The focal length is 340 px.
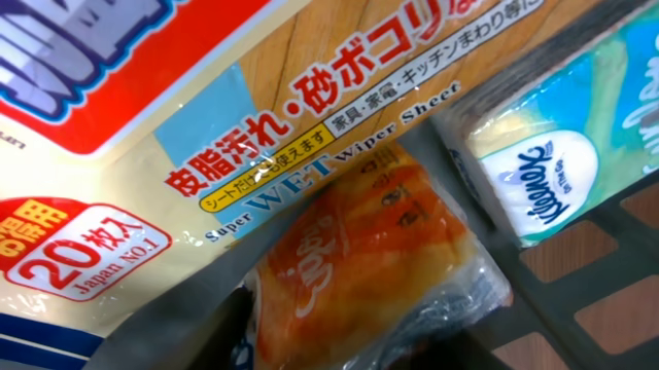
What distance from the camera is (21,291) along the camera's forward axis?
0.085m

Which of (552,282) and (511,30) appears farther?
(552,282)

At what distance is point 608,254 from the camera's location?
0.101 meters

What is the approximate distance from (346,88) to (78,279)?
0.085 metres

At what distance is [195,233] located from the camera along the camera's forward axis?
0.084m

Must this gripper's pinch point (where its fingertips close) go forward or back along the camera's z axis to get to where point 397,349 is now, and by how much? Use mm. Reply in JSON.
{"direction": "back", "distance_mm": 31}

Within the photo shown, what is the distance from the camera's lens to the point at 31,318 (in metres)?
0.094

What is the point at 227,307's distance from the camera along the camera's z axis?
0.258 feet

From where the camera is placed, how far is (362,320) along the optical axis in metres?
0.065

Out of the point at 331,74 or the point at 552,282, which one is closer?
the point at 331,74

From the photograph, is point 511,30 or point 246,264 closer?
point 511,30

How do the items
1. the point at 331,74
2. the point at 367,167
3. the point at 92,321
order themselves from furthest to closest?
the point at 92,321 → the point at 367,167 → the point at 331,74

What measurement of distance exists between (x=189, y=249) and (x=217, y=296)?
40 mm

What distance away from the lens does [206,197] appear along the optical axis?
76 millimetres

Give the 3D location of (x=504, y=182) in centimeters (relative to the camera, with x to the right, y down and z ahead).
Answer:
(4.3, -0.1, 8.3)

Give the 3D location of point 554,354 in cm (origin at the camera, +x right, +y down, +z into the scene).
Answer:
(6.2, 4.7, 9.2)

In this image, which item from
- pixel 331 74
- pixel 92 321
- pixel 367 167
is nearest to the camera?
pixel 331 74

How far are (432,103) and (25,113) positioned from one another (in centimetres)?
7.3

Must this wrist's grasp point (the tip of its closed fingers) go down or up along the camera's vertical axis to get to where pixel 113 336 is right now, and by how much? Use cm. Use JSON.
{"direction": "down", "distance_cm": 2.1}

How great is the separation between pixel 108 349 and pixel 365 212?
0.383 ft

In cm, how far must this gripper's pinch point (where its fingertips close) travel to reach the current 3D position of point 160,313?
6.7

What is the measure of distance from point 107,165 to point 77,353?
0.084 m

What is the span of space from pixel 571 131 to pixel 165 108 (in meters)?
0.087

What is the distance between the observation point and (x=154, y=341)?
12.7cm

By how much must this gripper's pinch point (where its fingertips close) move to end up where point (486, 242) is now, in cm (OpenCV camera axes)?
(5.5, -1.4, 2.0)

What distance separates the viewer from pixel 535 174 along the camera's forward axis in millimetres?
83

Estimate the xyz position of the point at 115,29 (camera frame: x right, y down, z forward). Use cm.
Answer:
(-3.1, -2.3, 4.8)
